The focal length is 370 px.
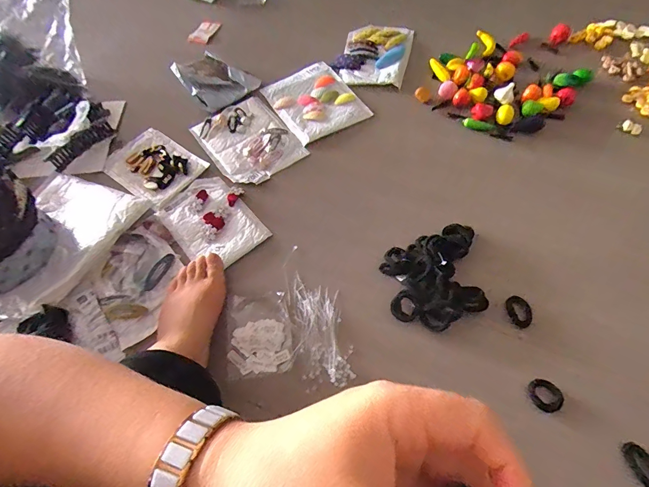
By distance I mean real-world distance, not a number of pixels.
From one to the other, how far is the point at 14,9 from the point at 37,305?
2.407 ft

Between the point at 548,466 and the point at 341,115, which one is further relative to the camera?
the point at 341,115

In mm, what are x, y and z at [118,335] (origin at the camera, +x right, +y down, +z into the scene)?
(-292, 131, 525)

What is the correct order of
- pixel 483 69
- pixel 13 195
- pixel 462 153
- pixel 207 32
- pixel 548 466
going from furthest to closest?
pixel 207 32
pixel 483 69
pixel 462 153
pixel 13 195
pixel 548 466

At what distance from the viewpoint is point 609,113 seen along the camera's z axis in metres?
0.707

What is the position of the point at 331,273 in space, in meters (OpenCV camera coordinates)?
(0.010, 0.046, 0.563)

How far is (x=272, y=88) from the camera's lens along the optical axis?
77.0 centimetres

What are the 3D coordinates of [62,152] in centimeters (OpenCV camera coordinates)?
(-47.4, -16.4, 66.9)

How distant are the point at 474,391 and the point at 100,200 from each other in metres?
0.652

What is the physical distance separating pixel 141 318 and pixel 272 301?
191 millimetres

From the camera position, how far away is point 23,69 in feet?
2.580

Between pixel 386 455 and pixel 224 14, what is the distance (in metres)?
1.126

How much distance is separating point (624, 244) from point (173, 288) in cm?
69.1

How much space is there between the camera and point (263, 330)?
1.661ft

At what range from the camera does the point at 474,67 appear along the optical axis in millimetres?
756

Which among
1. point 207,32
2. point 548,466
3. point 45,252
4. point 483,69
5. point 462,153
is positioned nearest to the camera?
point 548,466

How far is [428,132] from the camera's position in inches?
27.54

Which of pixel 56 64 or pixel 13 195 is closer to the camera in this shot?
pixel 13 195

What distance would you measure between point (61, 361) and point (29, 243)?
0.507 meters

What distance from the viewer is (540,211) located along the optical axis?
61.9cm

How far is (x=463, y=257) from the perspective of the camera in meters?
0.549

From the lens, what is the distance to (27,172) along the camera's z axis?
700 millimetres
